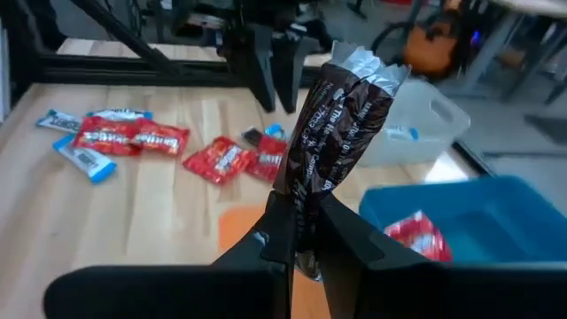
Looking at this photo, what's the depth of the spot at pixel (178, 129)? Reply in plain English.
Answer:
The scene depth at the spot at pixel (178, 129) is 44.5 centimeters.
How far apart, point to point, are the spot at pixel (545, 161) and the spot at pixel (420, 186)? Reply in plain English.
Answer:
The direct distance between the spot at pixel (545, 161) and the spot at pixel (420, 186) works out to 248.3 centimeters.
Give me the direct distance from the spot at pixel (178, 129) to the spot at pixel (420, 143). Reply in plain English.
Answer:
The estimated distance from the spot at pixel (420, 143) to the spot at pixel (178, 129) is 37.6 centimeters.
